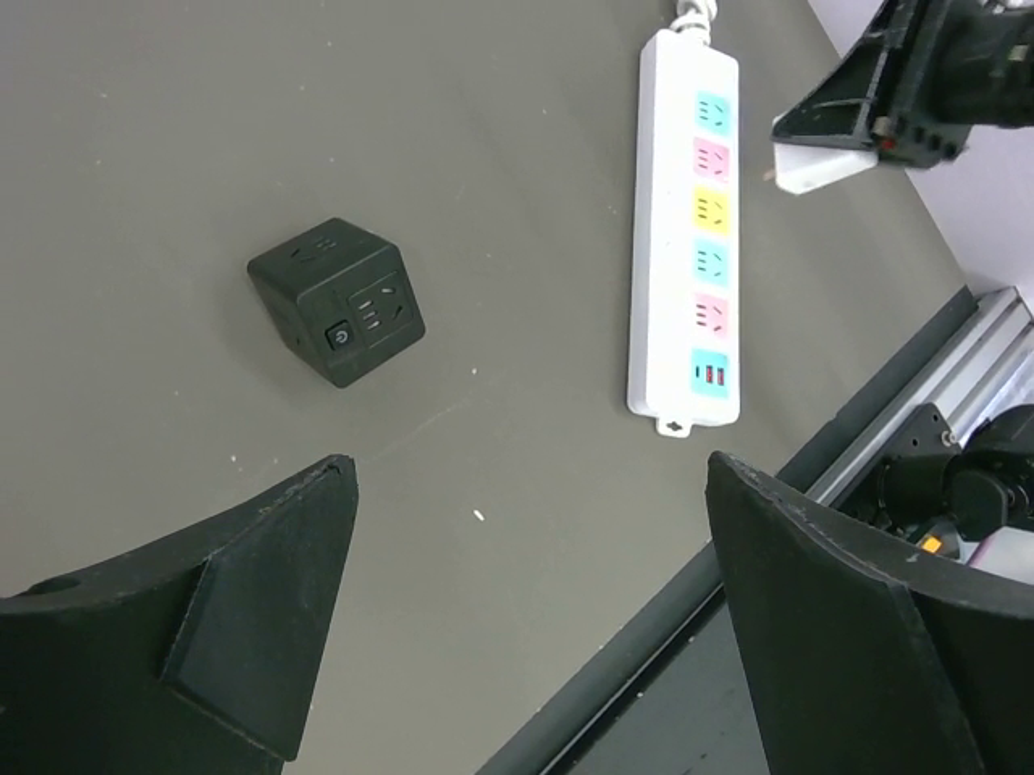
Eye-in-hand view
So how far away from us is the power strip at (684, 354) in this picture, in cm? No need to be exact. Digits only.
43

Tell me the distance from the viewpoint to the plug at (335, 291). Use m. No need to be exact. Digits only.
0.30

